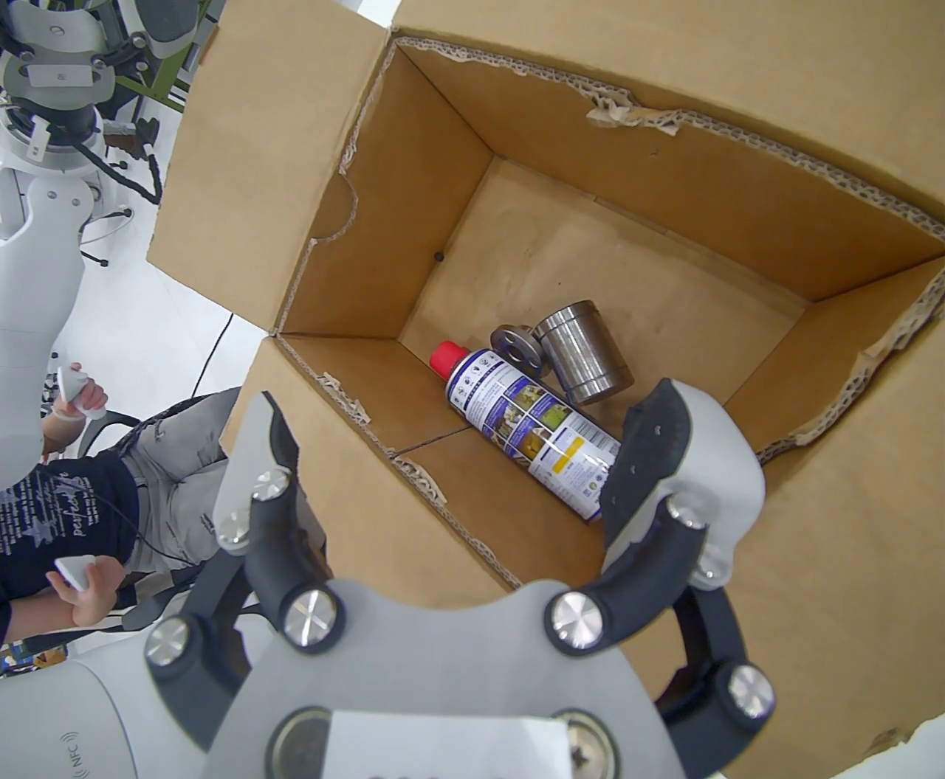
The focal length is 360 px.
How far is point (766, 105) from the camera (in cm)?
11.8
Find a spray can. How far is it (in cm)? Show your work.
Pixel: (531, 420)
Endpoints: (506, 454), (556, 395)
Size in the image = √((556 − 506)² + (454 − 395)²) = 77 px
True size ≈ 6.2 cm
Distance from the camera = focal length × true size ÷ size in the image = 360 × 6.2 ÷ 77 = 29.0 cm
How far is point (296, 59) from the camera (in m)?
0.217
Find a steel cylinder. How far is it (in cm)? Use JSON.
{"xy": [583, 362], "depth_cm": 26.6}
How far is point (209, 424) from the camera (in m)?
0.804
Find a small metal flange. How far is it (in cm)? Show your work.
Pixel: (520, 347)
Endpoints: (496, 329), (547, 364)
Size in the image = √((547 − 496)² + (364 − 329)²) = 62 px
True size ≈ 5.4 cm
Distance from the camera = focal length × true size ÷ size in the image = 360 × 5.4 ÷ 62 = 31.4 cm
